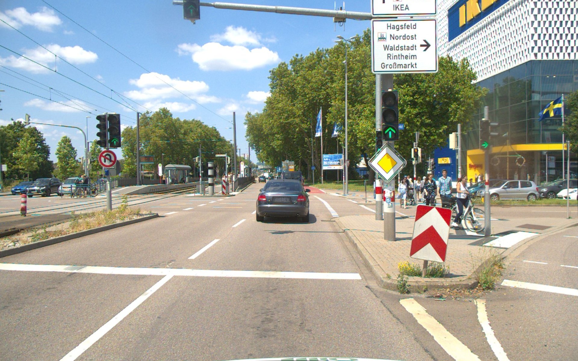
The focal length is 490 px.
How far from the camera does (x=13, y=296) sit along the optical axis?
6170mm

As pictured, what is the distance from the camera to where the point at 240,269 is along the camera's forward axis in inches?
322

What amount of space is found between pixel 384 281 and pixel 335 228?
768cm

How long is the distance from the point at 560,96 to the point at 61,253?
187ft

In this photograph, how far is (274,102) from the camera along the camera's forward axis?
257 feet

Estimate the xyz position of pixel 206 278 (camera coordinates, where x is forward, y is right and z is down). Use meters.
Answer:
(7.40, -1.33, 1.47)

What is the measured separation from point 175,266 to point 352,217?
11.2 meters

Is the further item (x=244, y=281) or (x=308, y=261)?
(x=308, y=261)

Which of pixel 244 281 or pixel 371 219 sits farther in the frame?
pixel 371 219

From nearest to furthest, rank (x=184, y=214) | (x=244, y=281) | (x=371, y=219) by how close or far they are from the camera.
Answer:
(x=244, y=281)
(x=371, y=219)
(x=184, y=214)

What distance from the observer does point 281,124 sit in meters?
73.9

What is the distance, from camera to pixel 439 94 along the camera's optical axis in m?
50.8

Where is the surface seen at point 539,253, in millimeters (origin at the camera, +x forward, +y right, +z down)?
(10736, 5428, 1593)

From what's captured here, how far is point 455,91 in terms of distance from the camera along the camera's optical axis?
52459 millimetres

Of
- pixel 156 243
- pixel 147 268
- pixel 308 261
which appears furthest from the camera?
pixel 156 243

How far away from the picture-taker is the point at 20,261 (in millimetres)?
8590

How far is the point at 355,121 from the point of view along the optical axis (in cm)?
6245

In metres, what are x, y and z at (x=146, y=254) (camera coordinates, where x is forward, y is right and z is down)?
(9.61, -2.91, 1.45)

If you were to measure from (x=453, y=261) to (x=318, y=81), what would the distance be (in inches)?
2547

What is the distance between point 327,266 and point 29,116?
1536 inches

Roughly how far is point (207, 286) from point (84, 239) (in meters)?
5.87

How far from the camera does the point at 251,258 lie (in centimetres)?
937

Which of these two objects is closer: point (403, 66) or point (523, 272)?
point (523, 272)
